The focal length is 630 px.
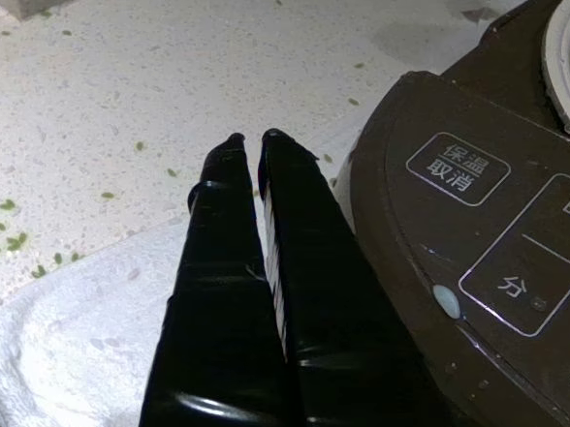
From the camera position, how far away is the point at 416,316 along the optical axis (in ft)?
0.471

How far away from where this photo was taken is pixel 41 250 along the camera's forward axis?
1.196 feet

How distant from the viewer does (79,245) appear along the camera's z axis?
36.9cm

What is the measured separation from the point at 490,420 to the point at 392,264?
3.9 centimetres

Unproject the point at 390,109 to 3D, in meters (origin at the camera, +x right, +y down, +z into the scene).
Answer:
(0.030, -0.030, 0.185)

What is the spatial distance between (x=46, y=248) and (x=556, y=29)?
29.1 centimetres

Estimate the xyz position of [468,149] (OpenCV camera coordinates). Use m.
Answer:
(0.048, -0.017, 0.172)

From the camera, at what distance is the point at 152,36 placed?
1.697 feet

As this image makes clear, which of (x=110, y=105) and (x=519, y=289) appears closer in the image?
(x=519, y=289)

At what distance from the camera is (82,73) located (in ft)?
1.566

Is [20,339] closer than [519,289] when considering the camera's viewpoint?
No

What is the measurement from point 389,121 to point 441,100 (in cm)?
1.8

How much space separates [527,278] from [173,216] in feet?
0.907

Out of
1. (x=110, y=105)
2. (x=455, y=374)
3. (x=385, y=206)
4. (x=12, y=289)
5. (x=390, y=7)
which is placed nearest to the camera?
(x=455, y=374)

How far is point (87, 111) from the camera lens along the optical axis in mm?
447

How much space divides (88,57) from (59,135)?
3.71 inches

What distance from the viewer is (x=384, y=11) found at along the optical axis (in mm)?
574

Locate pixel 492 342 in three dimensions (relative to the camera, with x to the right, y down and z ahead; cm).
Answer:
(4.2, 2.6, 13.5)

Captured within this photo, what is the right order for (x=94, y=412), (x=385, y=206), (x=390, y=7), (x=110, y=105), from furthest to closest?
1. (x=390, y=7)
2. (x=110, y=105)
3. (x=94, y=412)
4. (x=385, y=206)

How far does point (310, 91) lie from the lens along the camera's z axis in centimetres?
48.7

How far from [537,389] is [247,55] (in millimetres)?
424

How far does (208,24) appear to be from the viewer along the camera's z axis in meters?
0.536

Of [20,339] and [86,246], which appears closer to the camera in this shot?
[20,339]
